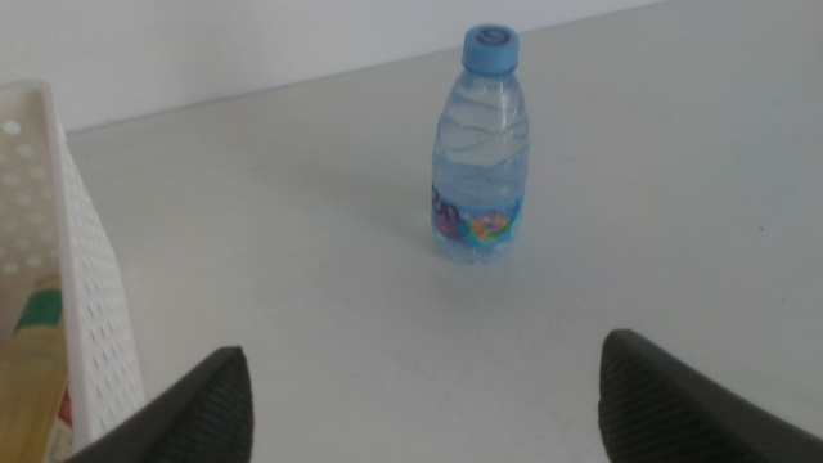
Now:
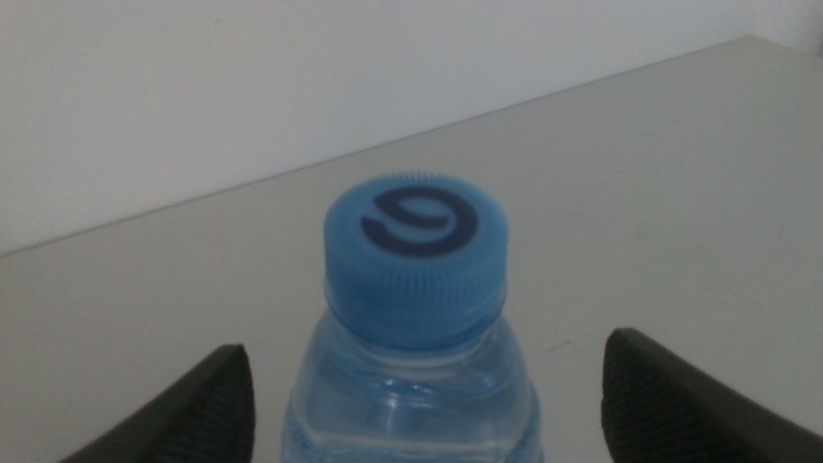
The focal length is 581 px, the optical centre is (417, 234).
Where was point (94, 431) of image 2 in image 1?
[329, 178]
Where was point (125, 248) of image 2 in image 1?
[329, 99]
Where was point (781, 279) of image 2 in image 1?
[722, 137]
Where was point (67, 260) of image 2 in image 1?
[299, 104]
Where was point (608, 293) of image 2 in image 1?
[608, 139]
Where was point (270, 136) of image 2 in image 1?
[410, 37]
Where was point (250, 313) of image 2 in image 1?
[399, 135]
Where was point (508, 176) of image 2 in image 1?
[562, 70]
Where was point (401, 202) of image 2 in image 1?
hidden
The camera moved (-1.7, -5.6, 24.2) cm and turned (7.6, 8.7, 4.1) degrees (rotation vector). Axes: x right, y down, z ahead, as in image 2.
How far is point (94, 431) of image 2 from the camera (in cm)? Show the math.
Same point in image 1: (329, 178)
Lens distortion: small
Without the rotation = (329, 178) rotated by (-7.6, -8.7, -4.1) degrees = (235, 265)
Parallax in y = 265 - 431 = -166 px
Pixels from centre = 265 - 234 = 31 px
Depth = (focal length * move down - pixels from centre * move ahead) / parallax = (581 * (-5.6) - 31 * 24.2) / (-166) = (-3253.6 - 750.2) / (-166) = -4003.8 / (-166) = 24.1 cm
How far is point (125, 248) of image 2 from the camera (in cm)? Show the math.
Same point in image 1: (329, 99)
Lens distortion: small
Without the rotation = (329, 99) rotated by (-7.6, -8.7, -4.1) degrees = (232, 185)
Parallax in x = 232 - 125 = 107 px
Pixels from centre = 232 - 417 = -185 px
Depth = (focal length * move right - pixels from centre * move ahead) / parallax = (581 * (-1.7) - (-185) * 24.2) / 107 = (-987.7 - (-4477)) / 107 = 3489.3 / 107 = 32.6 cm
